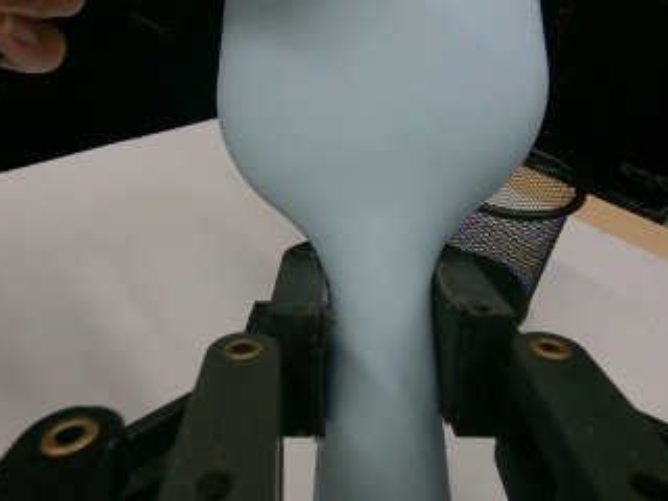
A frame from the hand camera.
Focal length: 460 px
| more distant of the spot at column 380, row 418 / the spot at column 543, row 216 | spot at column 543, row 216 |
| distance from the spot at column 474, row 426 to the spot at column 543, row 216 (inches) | 7.1 |
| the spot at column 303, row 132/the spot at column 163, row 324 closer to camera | spot at column 303, row 132 |
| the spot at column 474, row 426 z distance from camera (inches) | 3.1 |
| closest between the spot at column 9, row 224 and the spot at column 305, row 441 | spot at column 305, row 441 |
